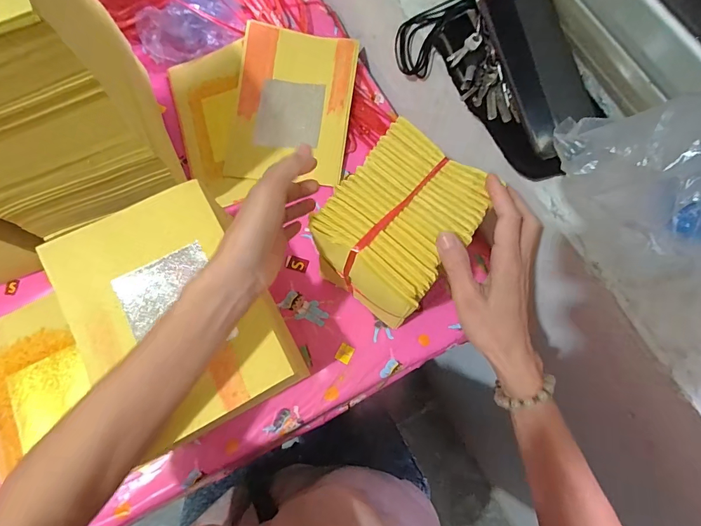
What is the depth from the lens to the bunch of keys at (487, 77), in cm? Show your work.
Edges: (478, 19), (516, 122)
True size across the view ≈ 10.9 cm
Size in the image = √((516 - 478)² + (122 - 19)²) = 110 px
Focal length ≈ 390 px
Distance = focal length · true size / size in the image = 390 · 10.9 / 110 = 38.6 cm
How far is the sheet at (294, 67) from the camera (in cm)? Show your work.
Edges: (279, 27), (255, 180)
True size across the view ≈ 21.6 cm
Size in the image = √((279 - 255)² + (180 - 27)²) = 155 px
Distance = focal length · true size / size in the image = 390 · 21.6 / 155 = 54.3 cm
